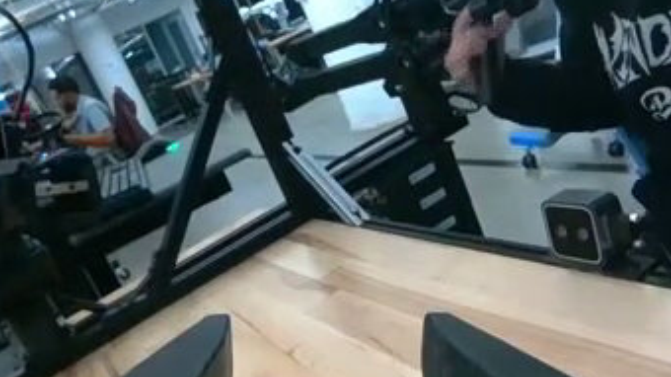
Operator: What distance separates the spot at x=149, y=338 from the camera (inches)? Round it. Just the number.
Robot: 27
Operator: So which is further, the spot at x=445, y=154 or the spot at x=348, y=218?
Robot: spot at x=445, y=154
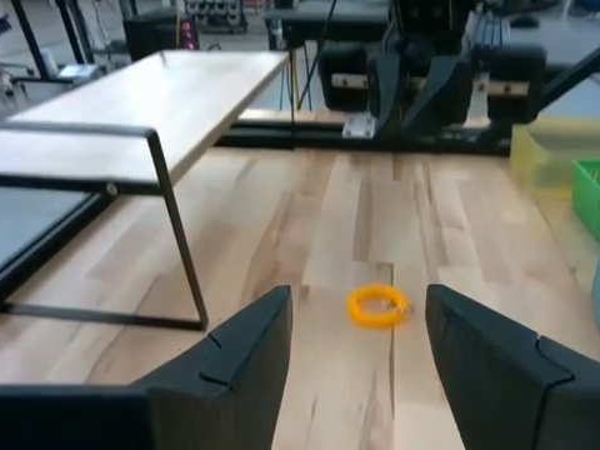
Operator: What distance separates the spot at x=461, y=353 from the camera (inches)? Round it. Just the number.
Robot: 3
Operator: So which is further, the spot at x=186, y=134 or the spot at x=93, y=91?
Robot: spot at x=93, y=91
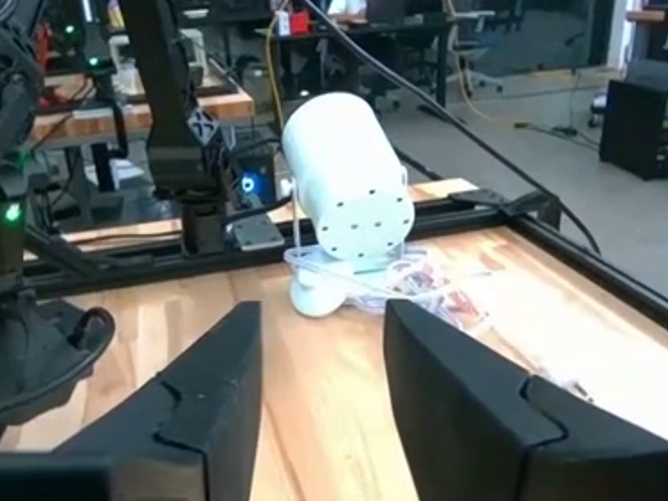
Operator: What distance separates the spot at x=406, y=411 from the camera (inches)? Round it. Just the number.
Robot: 4
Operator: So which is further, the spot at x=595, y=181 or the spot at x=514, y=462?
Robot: spot at x=595, y=181
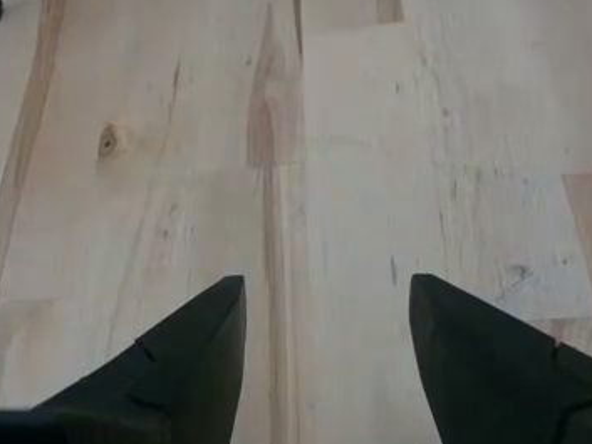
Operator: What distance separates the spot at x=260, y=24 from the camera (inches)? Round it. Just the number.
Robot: 9
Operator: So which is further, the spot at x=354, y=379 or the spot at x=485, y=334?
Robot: spot at x=354, y=379
